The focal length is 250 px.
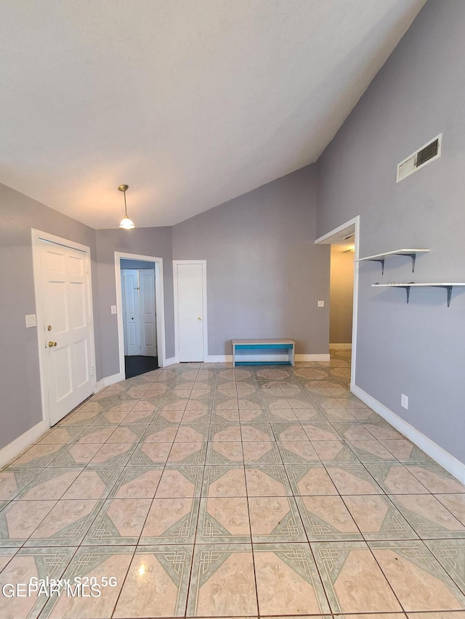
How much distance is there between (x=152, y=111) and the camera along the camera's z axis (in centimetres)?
192

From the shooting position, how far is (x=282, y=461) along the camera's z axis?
79.9 inches

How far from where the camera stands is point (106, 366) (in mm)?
3680

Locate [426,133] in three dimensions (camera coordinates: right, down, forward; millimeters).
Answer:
(1610, -1456, 2045)

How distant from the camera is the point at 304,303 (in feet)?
15.9

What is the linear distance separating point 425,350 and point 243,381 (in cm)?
242

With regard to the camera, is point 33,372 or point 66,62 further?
point 33,372

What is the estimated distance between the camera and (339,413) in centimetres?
282

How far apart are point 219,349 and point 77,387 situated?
2.47 metres

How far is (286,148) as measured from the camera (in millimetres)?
3463

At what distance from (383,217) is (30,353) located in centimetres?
384

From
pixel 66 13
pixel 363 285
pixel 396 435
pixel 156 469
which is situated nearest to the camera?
pixel 66 13

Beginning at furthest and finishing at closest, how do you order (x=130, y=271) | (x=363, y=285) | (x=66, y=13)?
(x=130, y=271)
(x=363, y=285)
(x=66, y=13)

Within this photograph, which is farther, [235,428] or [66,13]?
[235,428]

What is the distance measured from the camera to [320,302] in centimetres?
486

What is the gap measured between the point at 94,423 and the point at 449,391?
10.9 feet

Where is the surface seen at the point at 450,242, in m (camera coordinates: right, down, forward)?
(1.65, -0.50, 1.86)

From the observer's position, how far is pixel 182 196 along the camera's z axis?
354 cm

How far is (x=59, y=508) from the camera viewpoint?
162 cm

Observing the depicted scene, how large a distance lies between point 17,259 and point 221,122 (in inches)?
89.1

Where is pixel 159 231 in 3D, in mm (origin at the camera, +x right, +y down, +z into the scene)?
(-1297, -1394, 4387)

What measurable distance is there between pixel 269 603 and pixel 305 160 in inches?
205

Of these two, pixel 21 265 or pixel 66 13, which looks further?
pixel 21 265
